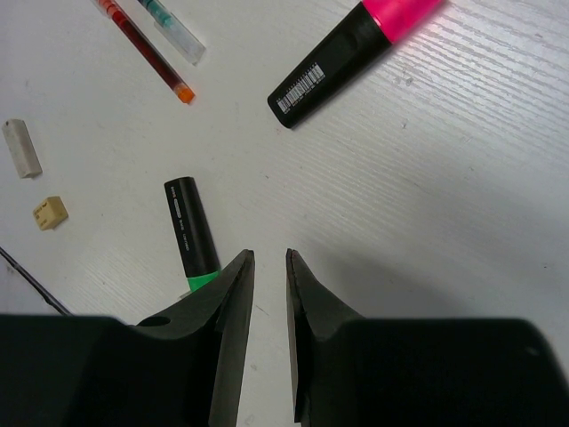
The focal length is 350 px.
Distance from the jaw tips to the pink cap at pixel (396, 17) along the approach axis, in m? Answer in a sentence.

The forward offset of the pink cap at pixel (396, 17) from the gripper's fingertips along the gripper's pointing direction is 0.10 meters.

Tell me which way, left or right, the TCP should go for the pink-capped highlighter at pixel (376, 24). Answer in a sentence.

To center on the pink-capped highlighter at pixel (376, 24), the arm must translate right.

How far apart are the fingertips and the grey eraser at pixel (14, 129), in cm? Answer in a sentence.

The gap between the jaw tips and the grey eraser at pixel (14, 129) is about 33 centimeters.

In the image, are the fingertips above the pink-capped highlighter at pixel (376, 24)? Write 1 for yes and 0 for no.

0.

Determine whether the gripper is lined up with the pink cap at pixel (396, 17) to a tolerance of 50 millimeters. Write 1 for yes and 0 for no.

0

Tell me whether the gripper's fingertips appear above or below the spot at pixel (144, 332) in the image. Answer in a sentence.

In the image, the gripper's fingertips are above the spot at pixel (144, 332).

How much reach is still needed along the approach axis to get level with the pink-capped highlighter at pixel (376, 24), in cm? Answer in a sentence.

Measured along the approach axis, the fingertips are short of the pink-capped highlighter at pixel (376, 24) by 10 centimeters.

